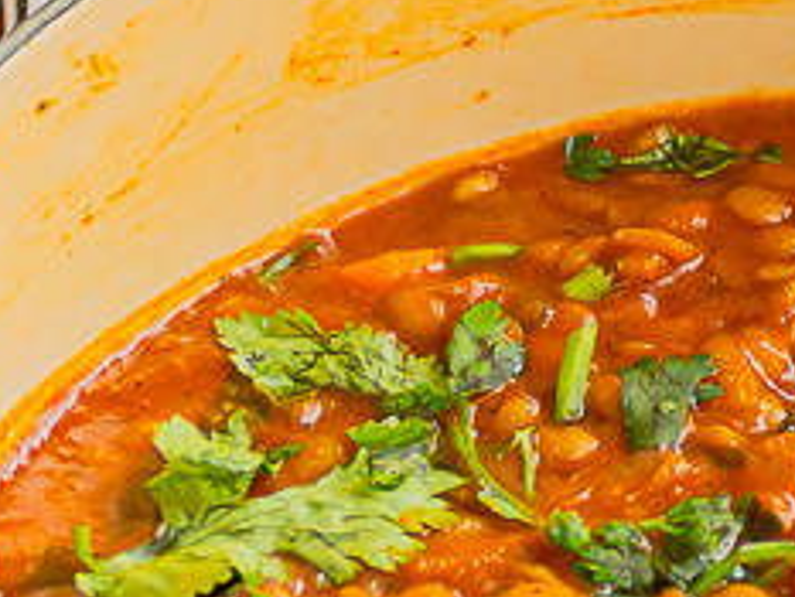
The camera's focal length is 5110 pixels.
1. Work out how far the cilantro leaf seen at column 267, row 530 is from the camera's viewpoint. Report lengths in cm. Format: JSON
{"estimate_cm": 60.3}
2. camera to point column 510, row 158 distance pls
Report lengths in cm. Format: JSON
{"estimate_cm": 65.7}
3. Camera distance of point column 189, row 110? Report lengths in cm. Format: JSON
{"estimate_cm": 61.9}
4. How far into the scene is point column 97, row 308, counting from the camera? Report lengths in cm. Format: JSON
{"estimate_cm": 62.4}
5. what is distance of point column 759, row 288 to the camera
Report lengths in cm. Format: JSON
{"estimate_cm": 63.8}
6. Please estimate how far the cilantro leaf seen at column 267, row 530 lies from point column 189, row 110. Report lengths in cm. Format: JSON
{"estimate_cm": 5.4}
